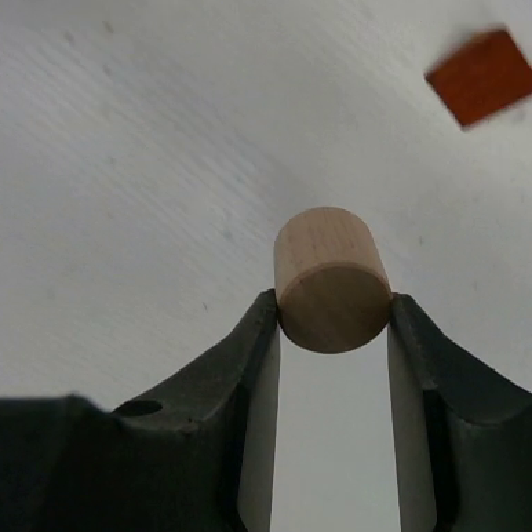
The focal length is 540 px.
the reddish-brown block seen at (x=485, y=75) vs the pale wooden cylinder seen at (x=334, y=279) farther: The reddish-brown block.
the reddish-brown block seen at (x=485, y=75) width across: 1.5 in.
